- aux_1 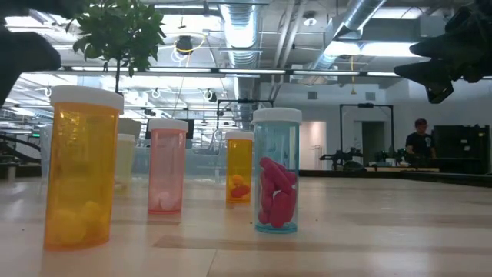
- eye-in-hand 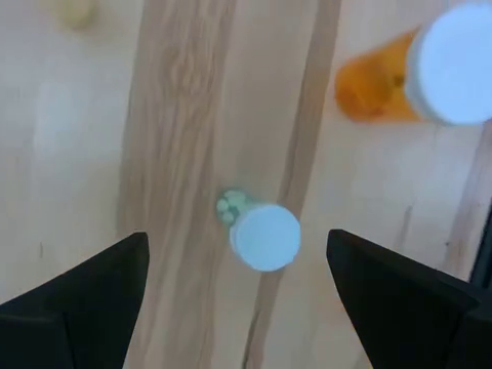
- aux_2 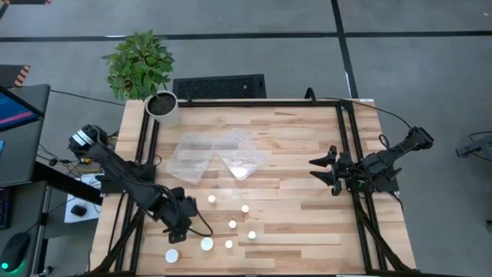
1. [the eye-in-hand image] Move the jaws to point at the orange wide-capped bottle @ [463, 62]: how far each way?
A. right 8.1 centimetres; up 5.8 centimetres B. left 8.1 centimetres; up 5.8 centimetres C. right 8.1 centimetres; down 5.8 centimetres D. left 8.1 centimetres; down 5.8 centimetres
A
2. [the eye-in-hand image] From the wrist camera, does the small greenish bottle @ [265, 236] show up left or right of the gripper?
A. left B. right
B
